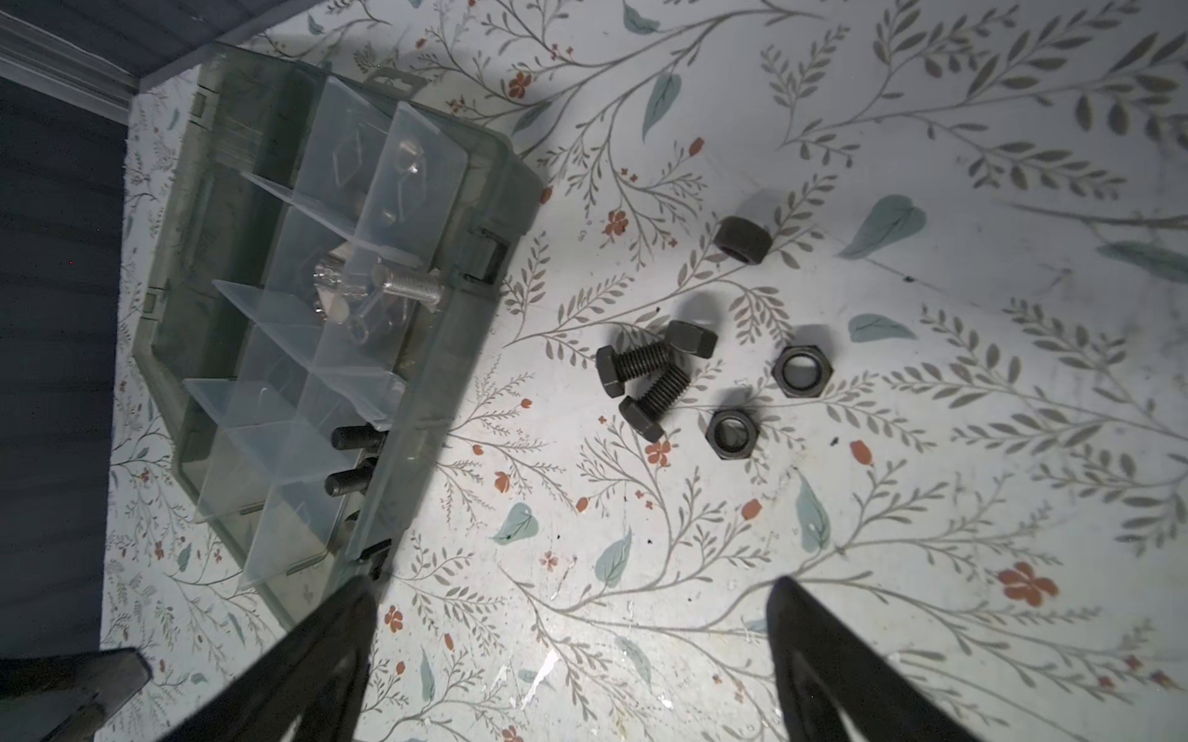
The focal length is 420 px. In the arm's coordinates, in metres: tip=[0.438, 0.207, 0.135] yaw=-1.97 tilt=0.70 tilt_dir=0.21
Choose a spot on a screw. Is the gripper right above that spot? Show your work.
Screw: pixel (641, 410)
Going straight down, the gripper lands at: (677, 491)
Error right in the picture: about -0.011 m
Error up in the picture: about 0.037 m
Picture right, in the arm's axes = (cos(yaw), sin(yaw)) = (cos(-1.97), sin(-1.97)) = (-0.389, -0.921)
Picture up, in the arm's axes = (-sin(yaw), cos(yaw)) = (0.921, -0.389)
Move = error right * picture right + error up * picture up = -0.011 * (-0.389, -0.921) + 0.037 * (0.921, -0.389) = (0.038, -0.004) m
Goal = tip + move = (0.438, 0.207) + (0.038, -0.004) = (0.476, 0.203) m
Length of the move = sqrt(0.038^2 + (-0.004)^2) = 0.038 m
Lined up (within 0.02 m)? 0.038 >= 0.02, so no
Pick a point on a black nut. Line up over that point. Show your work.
Black nut: pixel (802, 369)
Going straight down, the gripper lands at: (677, 491)
Error right in the picture: about 0.056 m
Error up in the picture: about 0.054 m
Picture right, in the arm's axes = (cos(yaw), sin(yaw)) = (cos(-1.97), sin(-1.97)) = (-0.389, -0.921)
Picture up, in the arm's axes = (-sin(yaw), cos(yaw)) = (0.921, -0.389)
Move = error right * picture right + error up * picture up = 0.056 * (-0.389, -0.921) + 0.054 * (0.921, -0.389) = (0.028, -0.073) m
Goal = tip + move = (0.438, 0.207) + (0.028, -0.073) = (0.466, 0.134) m
Length of the move = sqrt(0.028^2 + (-0.073)^2) = 0.078 m
Lined up already (within 0.02 m)? 0.078 >= 0.02, so no
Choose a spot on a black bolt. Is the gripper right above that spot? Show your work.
Black bolt: pixel (620, 366)
Going straight down, the gripper lands at: (677, 491)
Error right in the picture: about -0.023 m
Error up in the picture: about 0.058 m
Picture right, in the arm's axes = (cos(yaw), sin(yaw)) = (cos(-1.97), sin(-1.97)) = (-0.389, -0.921)
Picture up, in the arm's axes = (-sin(yaw), cos(yaw)) = (0.921, -0.389)
Move = error right * picture right + error up * picture up = -0.023 * (-0.389, -0.921) + 0.058 * (0.921, -0.389) = (0.062, -0.001) m
Goal = tip + move = (0.438, 0.207) + (0.062, -0.001) = (0.500, 0.206) m
Length of the move = sqrt(0.062^2 + (-0.001)^2) = 0.062 m
Lined up (within 0.02 m)? 0.062 >= 0.02, so no
